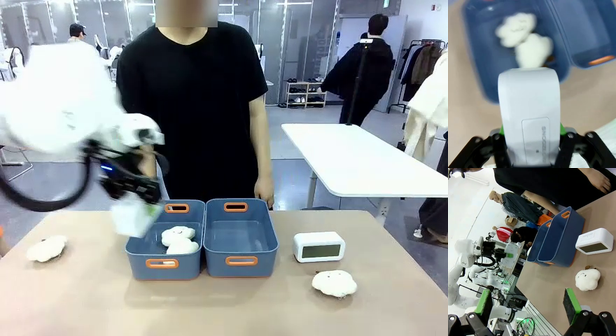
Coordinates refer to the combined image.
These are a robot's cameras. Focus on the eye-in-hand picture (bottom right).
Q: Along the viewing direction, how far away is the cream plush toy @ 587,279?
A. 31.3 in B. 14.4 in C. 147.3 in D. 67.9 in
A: B. 14.4 in
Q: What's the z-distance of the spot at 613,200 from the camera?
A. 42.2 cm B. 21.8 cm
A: A. 42.2 cm
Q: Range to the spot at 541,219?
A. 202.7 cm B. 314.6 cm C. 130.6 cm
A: A. 202.7 cm
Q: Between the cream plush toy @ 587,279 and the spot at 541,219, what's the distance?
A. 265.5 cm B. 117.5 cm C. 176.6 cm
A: C. 176.6 cm
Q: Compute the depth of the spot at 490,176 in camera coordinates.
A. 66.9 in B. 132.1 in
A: B. 132.1 in
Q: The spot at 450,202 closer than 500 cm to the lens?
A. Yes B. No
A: A. Yes
